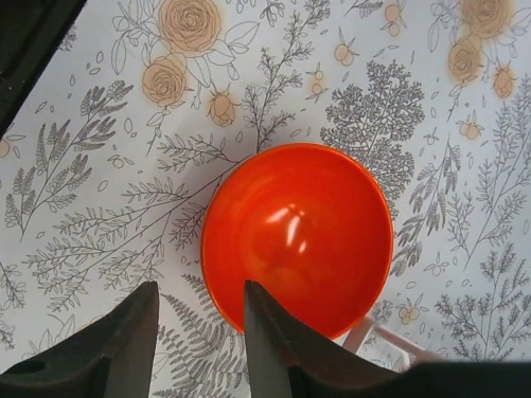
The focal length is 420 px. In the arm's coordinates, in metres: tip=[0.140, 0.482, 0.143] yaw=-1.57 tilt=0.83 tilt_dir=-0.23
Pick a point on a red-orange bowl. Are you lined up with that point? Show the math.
Red-orange bowl: at (299, 237)
Spot straight below the gripper: (155, 254)
Offset right in the picture ≈ 0.085 m
Offset up in the picture ≈ 0.011 m
Picture right, in the arm's axes = (cos(yaw), sin(yaw)) = (cos(-1.57), sin(-1.57)) = (0.001, -1.000)
Picture up, in the arm's axes = (-sin(yaw), cos(yaw)) = (1.000, 0.001)
Move = offset right × picture right + offset up × picture up = 0.085 × (0.001, -1.000) + 0.011 × (1.000, 0.001) = (0.011, -0.085) m
New position = tip + move = (0.140, 0.482) + (0.011, -0.085) = (0.151, 0.397) m
Length of the move = √(0.011² + (-0.085)²) = 0.086 m
Lined up (within 0.02 m)? 0.086 ≥ 0.02, so no
